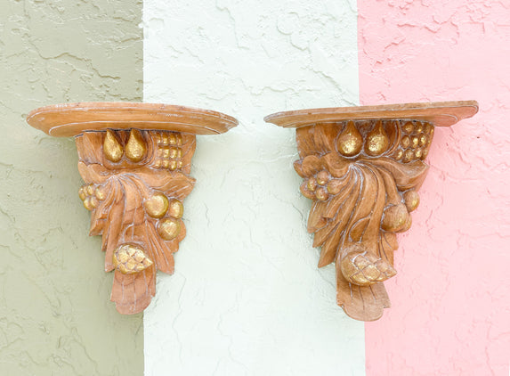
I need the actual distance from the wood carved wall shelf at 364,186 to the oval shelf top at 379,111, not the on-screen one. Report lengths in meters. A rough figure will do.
Roughly 0.12 meters.
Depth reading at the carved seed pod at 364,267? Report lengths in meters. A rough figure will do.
I'd say 0.67 meters.
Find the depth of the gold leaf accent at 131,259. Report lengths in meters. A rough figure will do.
It's roughly 0.69 meters from the lens.
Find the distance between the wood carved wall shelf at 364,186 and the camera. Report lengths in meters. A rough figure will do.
Around 0.69 meters.
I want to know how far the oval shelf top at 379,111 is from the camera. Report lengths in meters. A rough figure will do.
Maybe 0.60 meters.
